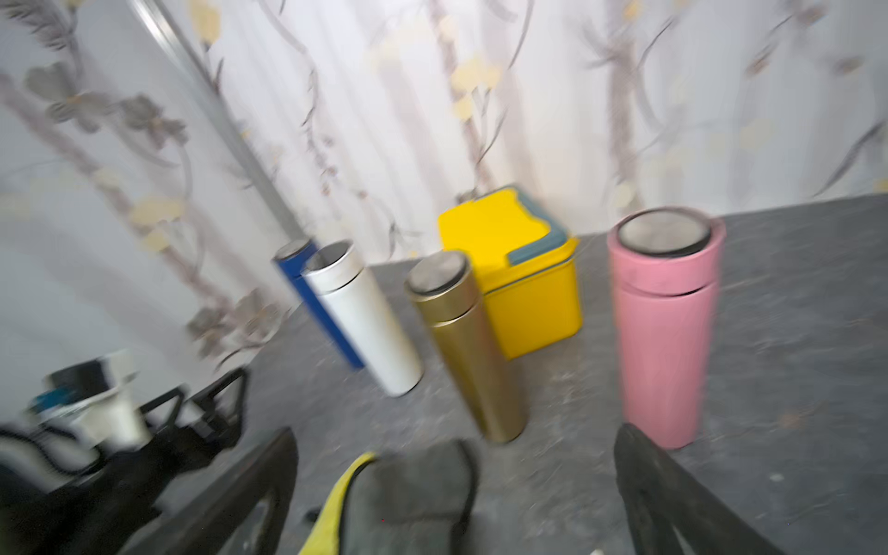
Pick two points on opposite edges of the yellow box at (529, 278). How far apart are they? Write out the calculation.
True size ~ 24.0 cm
Opposite edges: (483, 196), (564, 338)
Apparent size = sqrt((564 - 483)**2 + (338 - 196)**2) = 163 px
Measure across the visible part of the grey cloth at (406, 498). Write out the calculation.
True size ~ 13.7 cm
Opposite edges: (345, 498), (473, 498)
Apparent size = 473 - 345 = 128 px
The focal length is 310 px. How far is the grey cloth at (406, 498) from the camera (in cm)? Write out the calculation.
Depth = focal length * true size / apparent size = 310 * 13.7 / 128 = 33.2 cm
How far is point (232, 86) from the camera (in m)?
0.71
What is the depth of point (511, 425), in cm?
34.9
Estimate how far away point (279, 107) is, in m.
0.70
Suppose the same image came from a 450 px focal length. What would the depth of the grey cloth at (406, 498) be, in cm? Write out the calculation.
Depth = focal length * true size / apparent size = 450 * 13.7 / 128 = 48.2 cm
